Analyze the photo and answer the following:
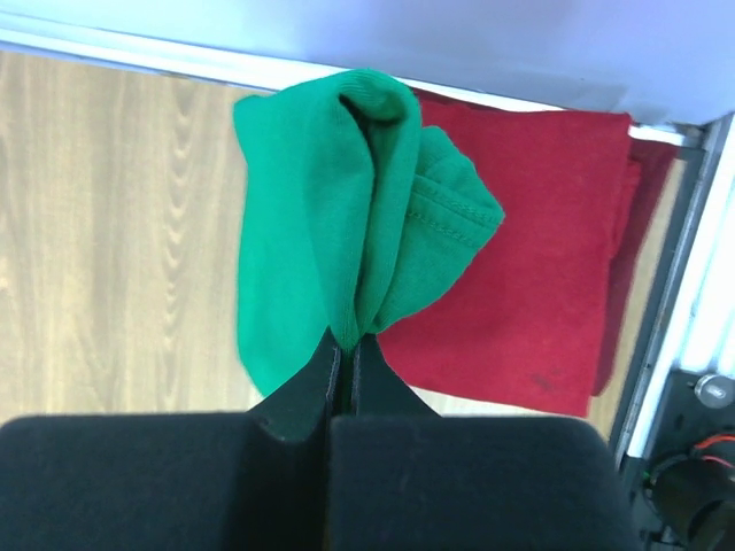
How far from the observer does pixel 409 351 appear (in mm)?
333

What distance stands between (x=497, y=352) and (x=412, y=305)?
0.204 metres

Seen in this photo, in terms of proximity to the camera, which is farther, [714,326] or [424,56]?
[714,326]

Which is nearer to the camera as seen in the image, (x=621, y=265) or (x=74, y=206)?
(x=621, y=265)

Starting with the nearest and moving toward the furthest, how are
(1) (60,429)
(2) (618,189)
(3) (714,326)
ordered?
(1) (60,429) → (2) (618,189) → (3) (714,326)

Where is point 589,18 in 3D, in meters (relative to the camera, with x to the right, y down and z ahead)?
(0.136, -0.161, 0.276)

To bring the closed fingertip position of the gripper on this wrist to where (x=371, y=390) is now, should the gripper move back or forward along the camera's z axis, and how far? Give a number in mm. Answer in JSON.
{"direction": "back", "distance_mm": 57}

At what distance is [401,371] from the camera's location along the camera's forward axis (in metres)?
0.340

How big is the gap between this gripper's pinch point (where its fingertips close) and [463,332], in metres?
0.193

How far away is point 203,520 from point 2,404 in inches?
21.34

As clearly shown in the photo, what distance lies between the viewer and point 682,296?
374mm

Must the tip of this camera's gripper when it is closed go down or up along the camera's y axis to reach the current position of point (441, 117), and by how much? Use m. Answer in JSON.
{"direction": "up", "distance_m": 0.133}

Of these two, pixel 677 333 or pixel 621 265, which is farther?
pixel 677 333

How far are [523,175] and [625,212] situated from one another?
0.271ft

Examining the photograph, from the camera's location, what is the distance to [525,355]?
326 mm

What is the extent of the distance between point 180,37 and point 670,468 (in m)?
0.547

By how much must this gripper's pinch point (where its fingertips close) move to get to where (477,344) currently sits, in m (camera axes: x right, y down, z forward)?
(0.083, 0.029, 0.178)

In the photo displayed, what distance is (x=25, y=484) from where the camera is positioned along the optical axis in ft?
0.103

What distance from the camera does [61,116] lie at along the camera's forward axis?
1.258 ft

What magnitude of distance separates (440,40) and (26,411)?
50.2 cm

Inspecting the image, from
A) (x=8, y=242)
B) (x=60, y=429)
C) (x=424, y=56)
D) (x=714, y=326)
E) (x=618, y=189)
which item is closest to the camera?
(x=60, y=429)

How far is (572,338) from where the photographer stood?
323 millimetres

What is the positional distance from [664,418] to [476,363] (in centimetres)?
19.5

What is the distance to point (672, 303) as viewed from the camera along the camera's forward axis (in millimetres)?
377

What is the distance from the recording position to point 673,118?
36.9 cm

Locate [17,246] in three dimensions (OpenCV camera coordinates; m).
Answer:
(-0.322, -0.029, 0.406)

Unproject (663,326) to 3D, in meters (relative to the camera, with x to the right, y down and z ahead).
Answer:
(0.249, 0.041, 0.380)
